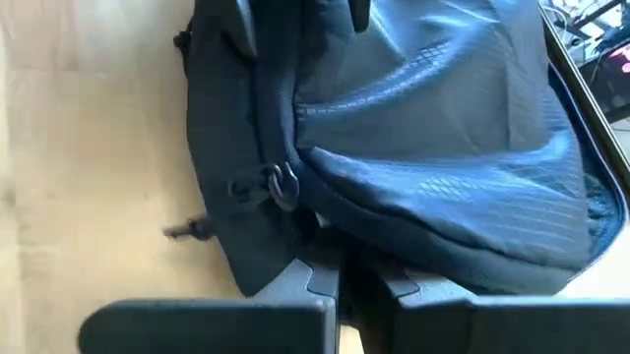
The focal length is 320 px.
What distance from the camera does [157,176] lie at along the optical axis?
159mm

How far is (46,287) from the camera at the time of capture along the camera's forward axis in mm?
125

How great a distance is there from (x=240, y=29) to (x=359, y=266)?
9.5cm

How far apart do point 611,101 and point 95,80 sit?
3509mm

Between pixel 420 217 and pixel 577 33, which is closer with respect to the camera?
pixel 420 217

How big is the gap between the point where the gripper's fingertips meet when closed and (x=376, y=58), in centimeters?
7.6

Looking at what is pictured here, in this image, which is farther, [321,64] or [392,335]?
[321,64]

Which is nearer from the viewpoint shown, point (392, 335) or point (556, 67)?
point (392, 335)

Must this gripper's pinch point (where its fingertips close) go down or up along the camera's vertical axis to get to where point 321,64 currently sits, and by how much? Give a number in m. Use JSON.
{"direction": "up", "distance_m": 0.062}

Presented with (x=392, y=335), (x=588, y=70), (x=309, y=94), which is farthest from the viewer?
(x=588, y=70)

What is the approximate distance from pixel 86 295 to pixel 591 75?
3.564 meters

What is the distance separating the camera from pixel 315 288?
6.1 centimetres

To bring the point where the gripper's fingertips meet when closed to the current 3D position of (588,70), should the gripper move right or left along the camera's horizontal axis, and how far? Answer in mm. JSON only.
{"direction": "right", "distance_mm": 2279}

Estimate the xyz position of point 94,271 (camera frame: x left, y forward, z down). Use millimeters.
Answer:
(93, 134, 40)

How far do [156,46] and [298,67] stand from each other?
111 mm

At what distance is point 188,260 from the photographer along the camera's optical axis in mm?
153

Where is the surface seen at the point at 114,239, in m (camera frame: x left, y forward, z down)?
(0.089, 0.141, 0.027)

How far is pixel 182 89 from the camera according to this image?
0.182m

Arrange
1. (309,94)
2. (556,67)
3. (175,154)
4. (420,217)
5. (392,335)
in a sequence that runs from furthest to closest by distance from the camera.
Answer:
(556,67) > (175,154) > (309,94) > (420,217) > (392,335)

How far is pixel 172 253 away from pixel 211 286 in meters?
0.024

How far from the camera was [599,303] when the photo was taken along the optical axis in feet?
0.113

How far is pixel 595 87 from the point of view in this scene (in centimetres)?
261.8

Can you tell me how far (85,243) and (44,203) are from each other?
0.078ft

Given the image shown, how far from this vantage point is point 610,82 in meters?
2.539

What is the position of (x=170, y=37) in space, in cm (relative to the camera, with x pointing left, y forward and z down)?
(8.6, 19.0, -8.5)

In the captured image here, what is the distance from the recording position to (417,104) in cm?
13.1

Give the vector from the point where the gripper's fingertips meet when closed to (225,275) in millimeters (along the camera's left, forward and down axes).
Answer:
(55, 49, 30)
